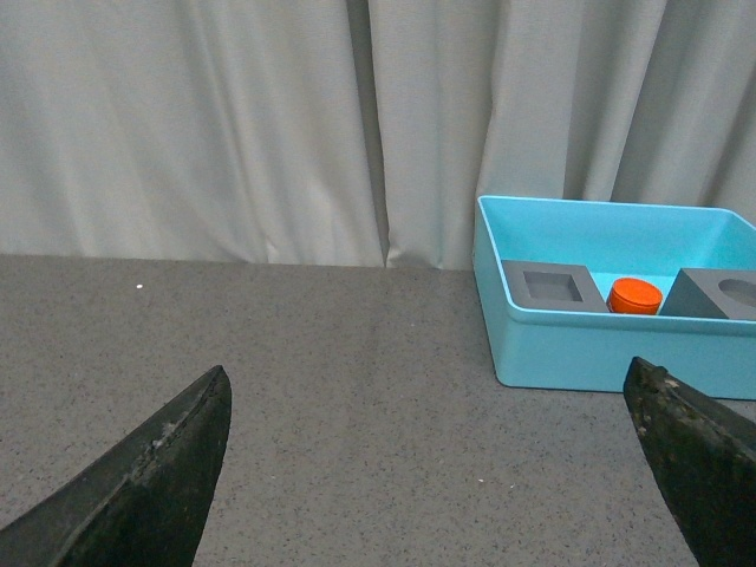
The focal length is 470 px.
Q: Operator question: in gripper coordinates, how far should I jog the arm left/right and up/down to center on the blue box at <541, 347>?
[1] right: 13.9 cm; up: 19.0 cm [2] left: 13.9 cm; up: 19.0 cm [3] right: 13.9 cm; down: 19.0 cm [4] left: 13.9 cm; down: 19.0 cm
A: 3
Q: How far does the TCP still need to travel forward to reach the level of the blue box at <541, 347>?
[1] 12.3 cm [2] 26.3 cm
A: 2
